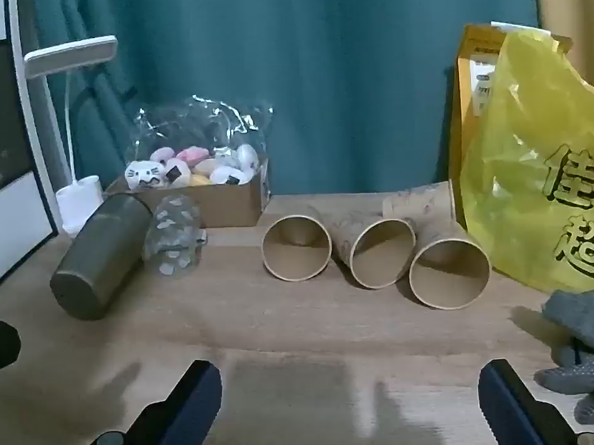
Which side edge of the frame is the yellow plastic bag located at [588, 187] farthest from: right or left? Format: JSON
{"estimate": "left"}
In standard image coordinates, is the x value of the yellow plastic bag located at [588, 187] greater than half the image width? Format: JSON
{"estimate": "yes"}
